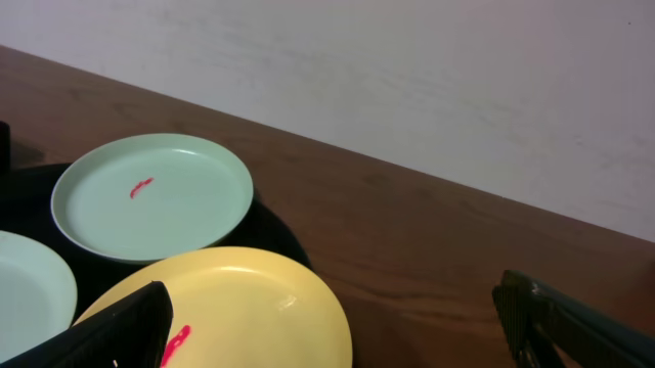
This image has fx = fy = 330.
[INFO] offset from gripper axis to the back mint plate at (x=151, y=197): 18 centimetres to the left, 9 centimetres down
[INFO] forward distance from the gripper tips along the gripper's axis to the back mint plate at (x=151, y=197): 23 centimetres
